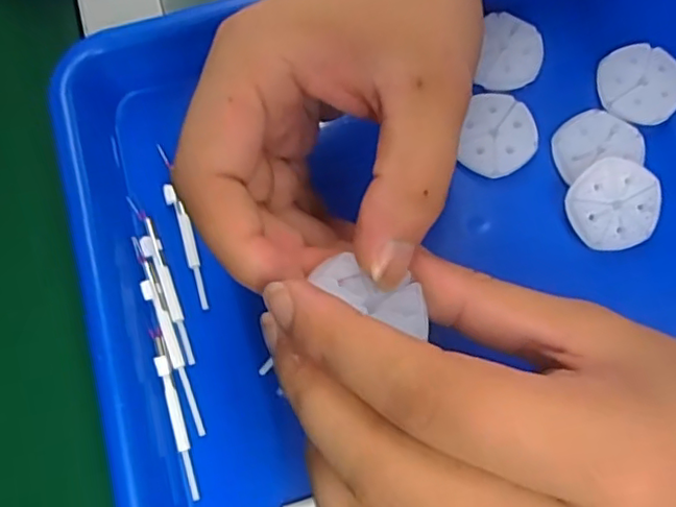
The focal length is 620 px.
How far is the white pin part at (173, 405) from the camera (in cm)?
25.3
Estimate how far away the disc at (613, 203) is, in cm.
26.5
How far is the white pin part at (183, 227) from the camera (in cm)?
27.3
